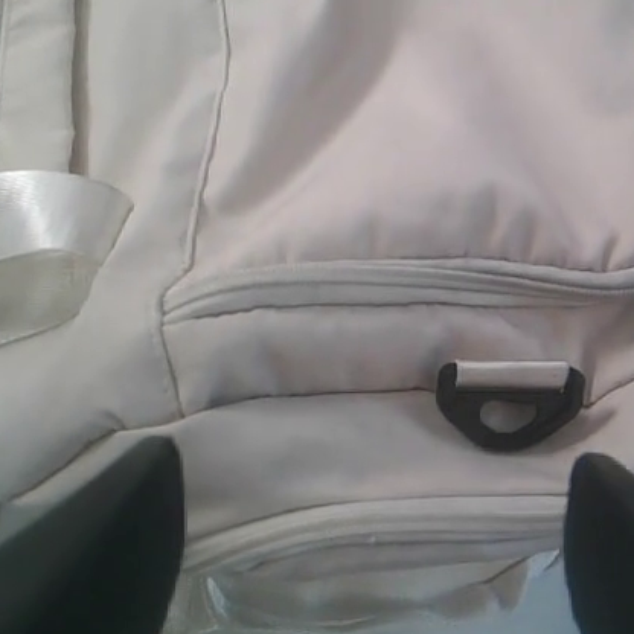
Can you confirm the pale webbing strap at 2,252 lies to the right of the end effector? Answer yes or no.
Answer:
No.
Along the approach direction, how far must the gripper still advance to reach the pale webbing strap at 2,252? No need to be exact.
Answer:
18 cm more.
